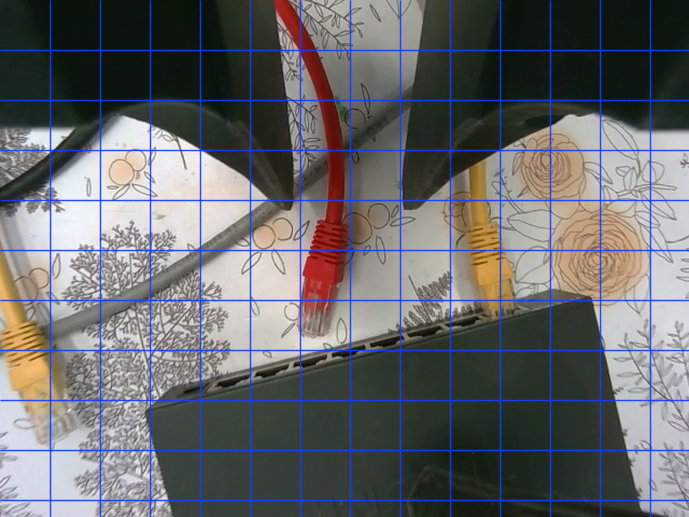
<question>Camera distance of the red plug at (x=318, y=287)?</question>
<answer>Somewhere near 156 millimetres.</answer>
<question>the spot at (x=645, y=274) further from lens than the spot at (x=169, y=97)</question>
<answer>yes</answer>
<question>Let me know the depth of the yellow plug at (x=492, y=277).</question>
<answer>151 millimetres or so.</answer>
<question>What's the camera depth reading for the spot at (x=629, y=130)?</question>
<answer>About 170 millimetres.</answer>
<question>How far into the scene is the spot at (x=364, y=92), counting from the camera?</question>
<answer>The camera is 166 millimetres from the spot at (x=364, y=92).</answer>
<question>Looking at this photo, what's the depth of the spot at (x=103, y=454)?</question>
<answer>About 166 millimetres.</answer>
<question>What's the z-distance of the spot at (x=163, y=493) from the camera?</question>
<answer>The depth is 167 millimetres.</answer>
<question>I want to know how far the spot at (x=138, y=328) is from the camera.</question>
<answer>Depth: 166 millimetres.</answer>
